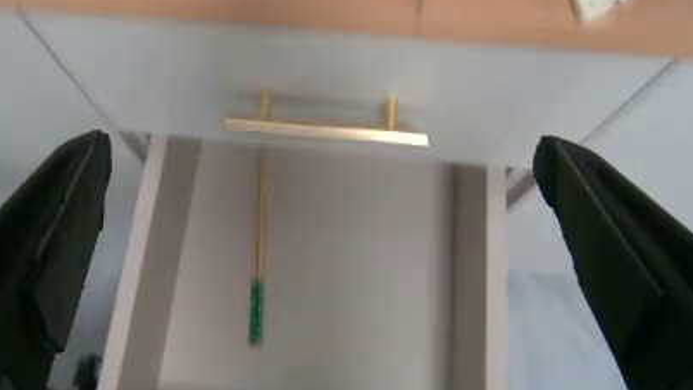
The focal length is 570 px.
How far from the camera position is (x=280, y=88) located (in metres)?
0.359

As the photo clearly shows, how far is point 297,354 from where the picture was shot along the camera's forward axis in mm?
641

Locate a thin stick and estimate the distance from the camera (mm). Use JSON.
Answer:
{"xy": [257, 308], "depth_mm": 649}

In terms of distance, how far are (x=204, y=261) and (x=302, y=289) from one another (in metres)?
0.119

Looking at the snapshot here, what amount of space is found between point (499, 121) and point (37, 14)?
0.294m

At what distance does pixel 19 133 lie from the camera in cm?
46.3

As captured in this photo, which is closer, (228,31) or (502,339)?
(228,31)

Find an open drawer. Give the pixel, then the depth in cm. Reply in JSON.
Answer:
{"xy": [307, 321], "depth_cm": 65.1}

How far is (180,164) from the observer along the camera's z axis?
0.601 meters

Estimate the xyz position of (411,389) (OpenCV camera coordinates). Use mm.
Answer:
(68, 211, 636)

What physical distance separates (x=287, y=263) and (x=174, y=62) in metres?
0.372

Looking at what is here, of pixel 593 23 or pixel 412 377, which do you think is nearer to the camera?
pixel 593 23

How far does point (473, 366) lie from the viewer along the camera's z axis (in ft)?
1.851

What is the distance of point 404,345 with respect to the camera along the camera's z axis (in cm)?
64.9

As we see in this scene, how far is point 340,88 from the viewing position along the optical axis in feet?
1.167

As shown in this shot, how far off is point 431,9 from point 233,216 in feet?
1.401

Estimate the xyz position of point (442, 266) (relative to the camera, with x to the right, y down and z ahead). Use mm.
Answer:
(109, 82, 676)

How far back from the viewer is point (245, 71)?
13.40 inches

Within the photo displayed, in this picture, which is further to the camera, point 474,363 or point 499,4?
point 474,363
